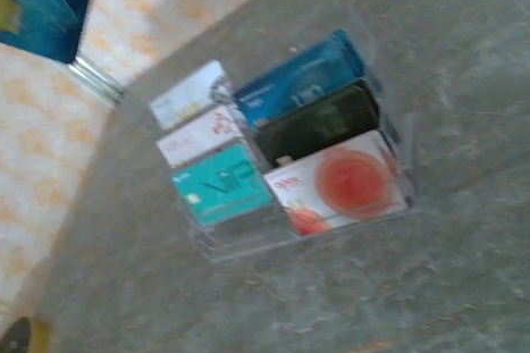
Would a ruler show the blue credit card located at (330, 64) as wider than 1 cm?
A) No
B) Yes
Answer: B
